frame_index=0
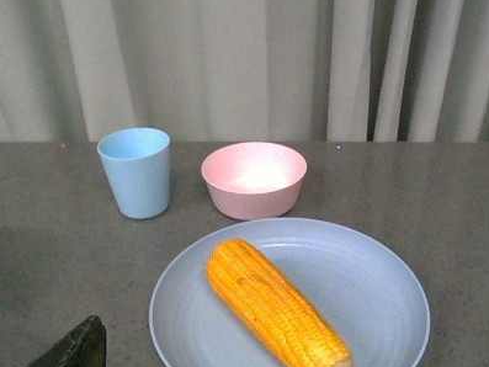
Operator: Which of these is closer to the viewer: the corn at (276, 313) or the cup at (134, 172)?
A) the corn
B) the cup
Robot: A) the corn
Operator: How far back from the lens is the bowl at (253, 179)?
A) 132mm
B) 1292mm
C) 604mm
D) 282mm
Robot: C) 604mm
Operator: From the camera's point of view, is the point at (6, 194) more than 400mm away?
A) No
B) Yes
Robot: B) Yes
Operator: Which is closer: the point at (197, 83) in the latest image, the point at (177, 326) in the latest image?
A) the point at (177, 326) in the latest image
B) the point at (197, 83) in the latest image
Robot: A) the point at (177, 326) in the latest image
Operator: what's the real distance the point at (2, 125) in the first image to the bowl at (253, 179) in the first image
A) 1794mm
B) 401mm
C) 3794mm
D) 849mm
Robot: B) 401mm
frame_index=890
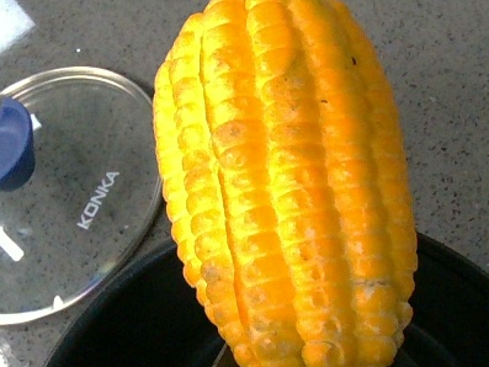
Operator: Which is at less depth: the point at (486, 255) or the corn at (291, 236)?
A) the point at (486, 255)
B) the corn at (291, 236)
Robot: B) the corn at (291, 236)
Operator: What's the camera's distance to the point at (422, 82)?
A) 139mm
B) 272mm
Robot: B) 272mm
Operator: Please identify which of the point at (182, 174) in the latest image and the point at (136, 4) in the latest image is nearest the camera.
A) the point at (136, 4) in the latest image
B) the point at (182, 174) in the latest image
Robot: B) the point at (182, 174) in the latest image
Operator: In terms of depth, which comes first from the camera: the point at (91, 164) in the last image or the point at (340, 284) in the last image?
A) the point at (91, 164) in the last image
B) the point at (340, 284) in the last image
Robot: B) the point at (340, 284) in the last image
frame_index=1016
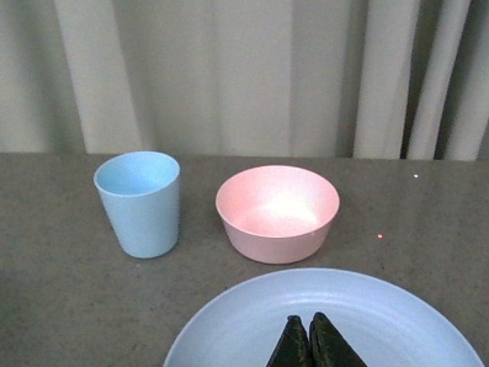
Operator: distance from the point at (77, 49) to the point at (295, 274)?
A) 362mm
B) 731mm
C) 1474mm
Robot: A) 362mm
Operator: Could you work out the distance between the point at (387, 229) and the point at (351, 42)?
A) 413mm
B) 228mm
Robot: B) 228mm
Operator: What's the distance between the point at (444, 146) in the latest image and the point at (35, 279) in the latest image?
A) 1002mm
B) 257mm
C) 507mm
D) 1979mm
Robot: C) 507mm
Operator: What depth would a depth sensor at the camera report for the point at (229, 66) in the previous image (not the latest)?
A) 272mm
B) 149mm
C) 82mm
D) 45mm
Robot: C) 82mm
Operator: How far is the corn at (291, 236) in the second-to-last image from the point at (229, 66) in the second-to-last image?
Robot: 30mm
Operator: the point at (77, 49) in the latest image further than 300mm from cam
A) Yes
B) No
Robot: A) Yes
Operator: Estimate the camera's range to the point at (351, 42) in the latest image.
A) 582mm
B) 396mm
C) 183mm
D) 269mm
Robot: A) 582mm
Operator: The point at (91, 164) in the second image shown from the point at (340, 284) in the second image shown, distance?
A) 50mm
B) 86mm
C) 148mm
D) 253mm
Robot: D) 253mm
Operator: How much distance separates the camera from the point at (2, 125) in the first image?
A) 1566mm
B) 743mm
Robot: B) 743mm
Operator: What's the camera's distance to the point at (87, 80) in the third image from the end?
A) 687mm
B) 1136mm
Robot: A) 687mm
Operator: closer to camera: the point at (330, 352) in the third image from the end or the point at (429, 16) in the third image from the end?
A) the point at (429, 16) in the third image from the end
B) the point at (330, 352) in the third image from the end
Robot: B) the point at (330, 352) in the third image from the end
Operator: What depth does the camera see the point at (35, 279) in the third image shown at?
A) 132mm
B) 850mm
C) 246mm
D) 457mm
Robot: D) 457mm
